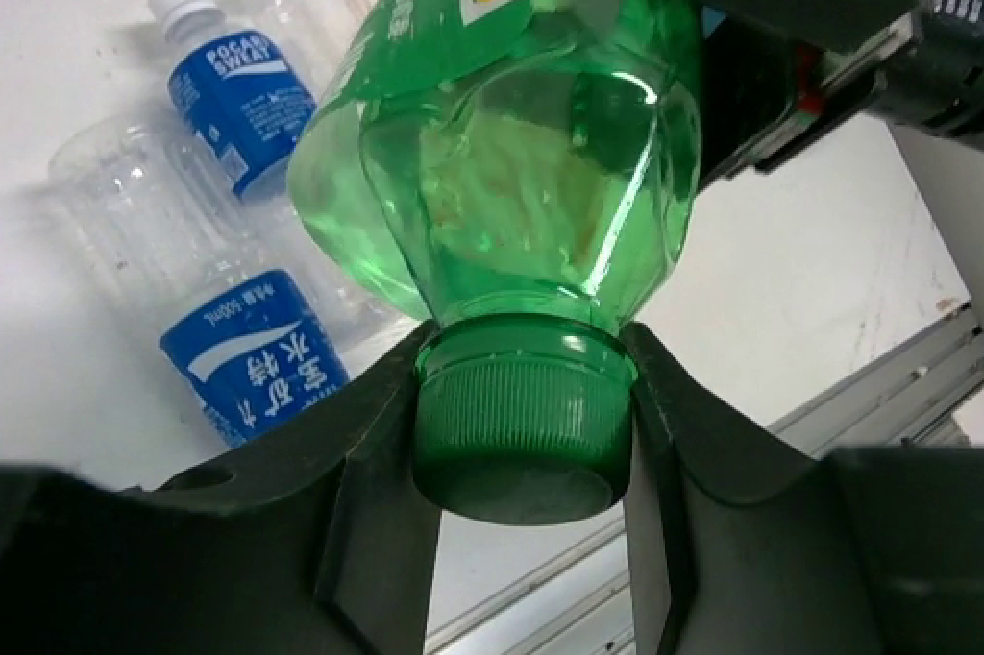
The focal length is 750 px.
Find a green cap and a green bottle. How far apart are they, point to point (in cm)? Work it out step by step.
Green cap: pixel (517, 427), depth ≈ 10.1 cm
Green bottle: pixel (500, 148), depth ≈ 13.2 cm
Difference in the image plane ≈ 4.2 cm
Depth difference = 13.2 − 10.1 = 3.1 cm
Total distance = √(difference in the image plane² + depth difference²) = √(4.2² + 3.1²) = 5.2 cm
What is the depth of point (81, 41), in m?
0.387
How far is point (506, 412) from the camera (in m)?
0.102
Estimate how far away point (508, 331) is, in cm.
11.3
